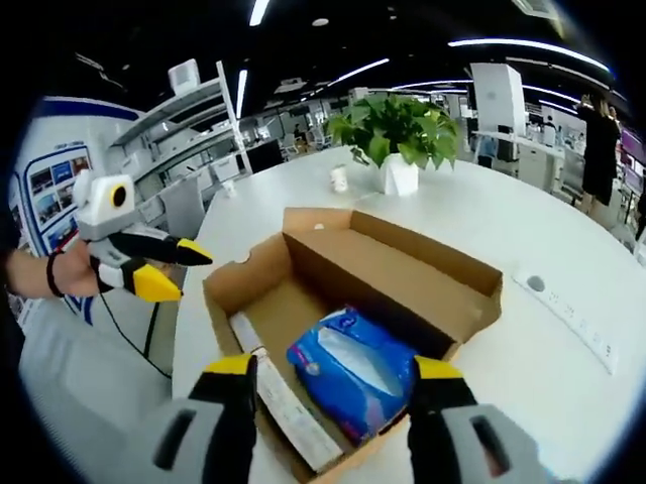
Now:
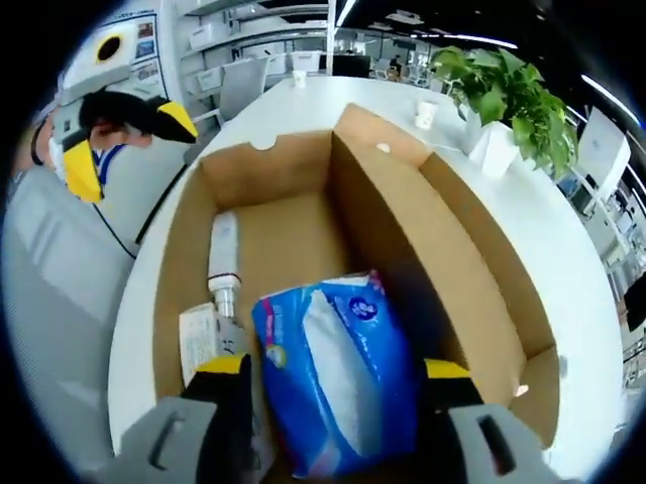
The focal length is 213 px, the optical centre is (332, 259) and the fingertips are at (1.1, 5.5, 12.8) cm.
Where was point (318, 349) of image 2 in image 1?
[335, 353]
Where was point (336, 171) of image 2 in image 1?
[297, 257]
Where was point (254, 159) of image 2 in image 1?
[240, 271]
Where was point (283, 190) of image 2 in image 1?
[267, 284]
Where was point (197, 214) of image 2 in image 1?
[221, 320]
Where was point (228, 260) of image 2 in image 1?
[255, 339]
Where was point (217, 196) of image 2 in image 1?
[224, 306]
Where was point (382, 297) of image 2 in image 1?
[356, 312]
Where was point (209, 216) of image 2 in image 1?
[225, 320]
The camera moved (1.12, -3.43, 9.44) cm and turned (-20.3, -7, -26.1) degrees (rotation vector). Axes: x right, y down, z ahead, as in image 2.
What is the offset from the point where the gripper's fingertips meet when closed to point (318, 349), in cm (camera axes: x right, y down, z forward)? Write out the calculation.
Match in image 1: (335, 353)
Lens distortion: small
Without the rotation = (335, 353) rotated by (20.3, 7, 26.1) degrees = (337, 273)
Parallax in y = 273 - 349 = -76 px
Pixels from centre = 273 - 259 = 14 px
Depth = (focal length × move down - pixels from centre × move ahead) / parallax = (213 × (-3.43) - 14 × 9.44) / (-76) = (-730.59 - 132.16) / (-76) = -862.75 / (-76) = 11.4 cm
Right of the camera ≈ -0.8 cm
Down from the camera ≈ 5.2 cm
From the fingertips = (right, down, depth) - fingertips = (-0.8, 5.2, 11.4) - (1.1, 5.5, 12.8) = (-1.9, -0.3, -1.4) cm
Would the fingertips close on that exact spot? yes
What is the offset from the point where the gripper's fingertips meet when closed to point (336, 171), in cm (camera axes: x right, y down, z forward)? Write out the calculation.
Match in image 1: (297, 257)
Lens distortion: small
Without the rotation = (297, 257) rotated by (20.3, 7, 26.1) degrees = (344, 170)
Parallax in x = 344 - 336 = 8 px, too small to triangulate
Depth ≈ 21.6 cm
Right of the camera ≈ 0.4 cm
Down from the camera ≈ -9.5 cm
From the fingertips = (right, down, depth) - fingertips = (0.4, -9.5, 21.6) - (1.1, 5.5, 12.8) = (-0.7, -15.0, 8.8) cm
Would the fingertips close on that exact spot? no
